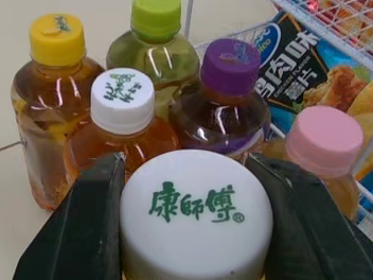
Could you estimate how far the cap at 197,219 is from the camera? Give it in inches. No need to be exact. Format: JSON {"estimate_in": 3}
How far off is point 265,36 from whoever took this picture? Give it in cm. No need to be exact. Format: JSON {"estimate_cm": 34}
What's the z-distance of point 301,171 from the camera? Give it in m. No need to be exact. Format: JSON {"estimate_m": 0.08}
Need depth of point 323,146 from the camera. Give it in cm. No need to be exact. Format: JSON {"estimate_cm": 17}
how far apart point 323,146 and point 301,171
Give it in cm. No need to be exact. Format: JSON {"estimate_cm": 9}
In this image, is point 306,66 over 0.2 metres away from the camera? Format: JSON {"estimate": true}
